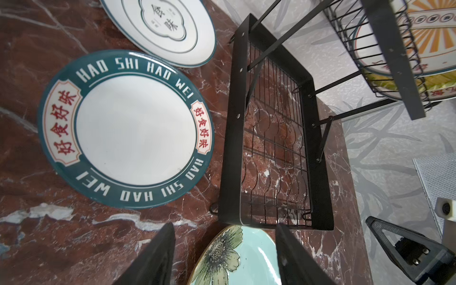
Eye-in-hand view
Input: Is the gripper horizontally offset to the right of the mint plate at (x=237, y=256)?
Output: no
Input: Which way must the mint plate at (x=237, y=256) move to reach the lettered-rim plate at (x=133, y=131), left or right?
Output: left
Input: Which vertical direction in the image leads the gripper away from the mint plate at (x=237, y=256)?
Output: up
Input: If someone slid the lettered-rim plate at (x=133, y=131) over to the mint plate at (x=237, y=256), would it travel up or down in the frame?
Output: down
